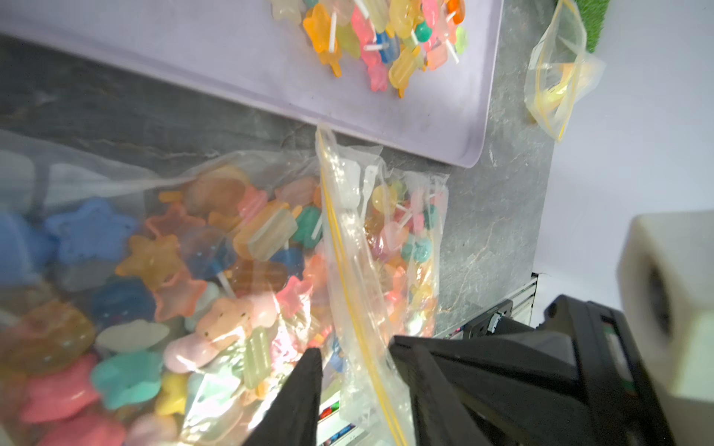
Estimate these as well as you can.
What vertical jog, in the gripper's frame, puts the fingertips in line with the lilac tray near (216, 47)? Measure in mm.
Move 102 mm up.
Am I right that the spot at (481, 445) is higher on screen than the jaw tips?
No.
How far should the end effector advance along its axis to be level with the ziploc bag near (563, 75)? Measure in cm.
Roughly 32.9 cm.
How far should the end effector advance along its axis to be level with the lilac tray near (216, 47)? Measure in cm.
Roughly 7.3 cm.
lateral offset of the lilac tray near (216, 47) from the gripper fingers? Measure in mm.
Roughly 65 mm to the left.
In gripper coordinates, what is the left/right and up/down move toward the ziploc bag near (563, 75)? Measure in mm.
Shift 282 mm to the right and 99 mm up.
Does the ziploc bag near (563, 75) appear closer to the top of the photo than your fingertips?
Yes.
